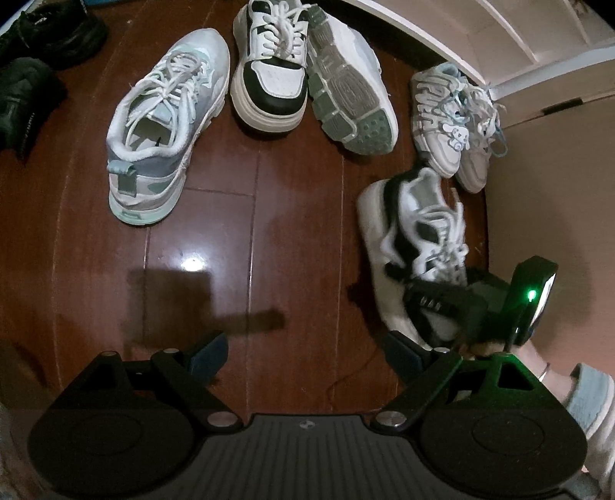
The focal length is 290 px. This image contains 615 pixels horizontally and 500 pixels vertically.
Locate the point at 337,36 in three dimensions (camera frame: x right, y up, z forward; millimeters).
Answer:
(41, 308, 287)

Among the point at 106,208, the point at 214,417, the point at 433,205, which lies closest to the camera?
the point at 214,417

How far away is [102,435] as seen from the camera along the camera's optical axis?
45 mm

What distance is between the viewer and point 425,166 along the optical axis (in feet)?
1.47

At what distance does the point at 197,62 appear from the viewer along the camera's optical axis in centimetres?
23.3

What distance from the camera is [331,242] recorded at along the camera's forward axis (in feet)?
1.23

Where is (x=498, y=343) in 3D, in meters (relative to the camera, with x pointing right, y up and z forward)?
(0.202, -0.077, 0.247)

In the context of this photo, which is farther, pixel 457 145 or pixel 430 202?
pixel 457 145

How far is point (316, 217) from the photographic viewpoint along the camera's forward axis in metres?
0.36

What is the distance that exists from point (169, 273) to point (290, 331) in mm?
159

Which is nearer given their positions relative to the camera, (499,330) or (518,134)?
(499,330)

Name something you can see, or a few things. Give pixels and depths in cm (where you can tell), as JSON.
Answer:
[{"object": "black-and-white sneaker", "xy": [415, 230], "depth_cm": 31.6}, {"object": "light slipper", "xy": [157, 173], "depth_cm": 22.1}, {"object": "cardboard box", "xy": [557, 153]}, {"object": "upright mint-grey sneaker", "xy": [165, 127], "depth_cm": 22.1}]

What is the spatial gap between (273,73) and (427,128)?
0.28 metres

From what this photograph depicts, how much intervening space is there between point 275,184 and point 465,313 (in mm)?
262

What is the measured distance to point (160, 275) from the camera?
28.6cm

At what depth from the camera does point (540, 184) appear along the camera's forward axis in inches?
15.74

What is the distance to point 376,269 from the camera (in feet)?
1.17

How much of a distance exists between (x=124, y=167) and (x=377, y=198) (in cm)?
28.7
